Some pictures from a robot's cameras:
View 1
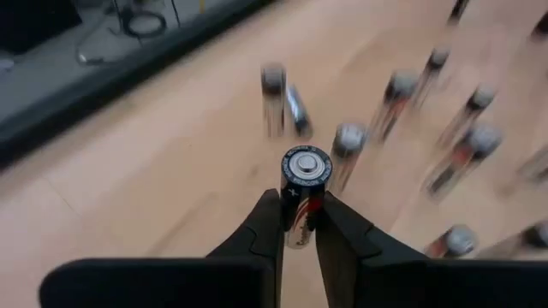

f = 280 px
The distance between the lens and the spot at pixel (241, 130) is 7.5 in.
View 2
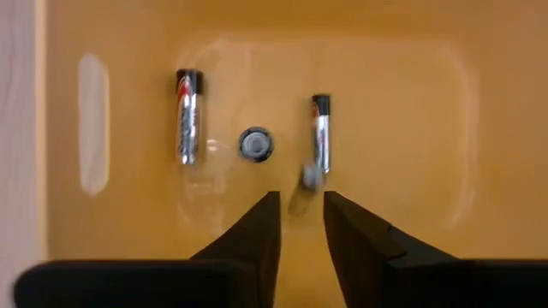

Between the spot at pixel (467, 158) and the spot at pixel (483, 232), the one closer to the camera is the spot at pixel (483, 232).
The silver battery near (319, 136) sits 6.1 in from the camera.
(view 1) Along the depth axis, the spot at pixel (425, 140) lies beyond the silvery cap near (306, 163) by 4.1 in.
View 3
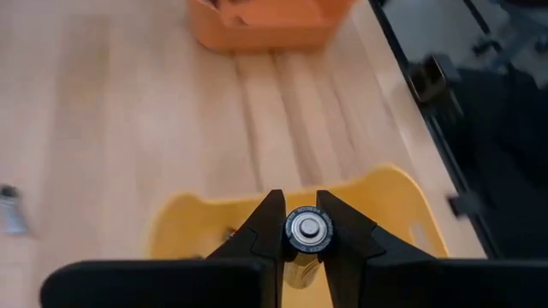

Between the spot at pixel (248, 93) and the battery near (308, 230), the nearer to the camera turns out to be the battery near (308, 230).
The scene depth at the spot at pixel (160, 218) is 7.0 in.
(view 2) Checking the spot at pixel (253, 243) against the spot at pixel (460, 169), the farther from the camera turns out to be the spot at pixel (460, 169).
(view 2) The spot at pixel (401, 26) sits 6.1 in from the camera.
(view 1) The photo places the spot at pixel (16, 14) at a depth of 61.3 in.
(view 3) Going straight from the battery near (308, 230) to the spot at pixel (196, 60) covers 12.0 in.
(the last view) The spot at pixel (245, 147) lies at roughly 11.7 in from the camera.
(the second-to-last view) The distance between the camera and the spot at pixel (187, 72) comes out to 5.7 in.
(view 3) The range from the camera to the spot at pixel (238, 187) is 10.9 in.
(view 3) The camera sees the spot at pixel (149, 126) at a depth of 11.2 in.
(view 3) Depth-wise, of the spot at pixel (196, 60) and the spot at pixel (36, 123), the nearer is the spot at pixel (36, 123).
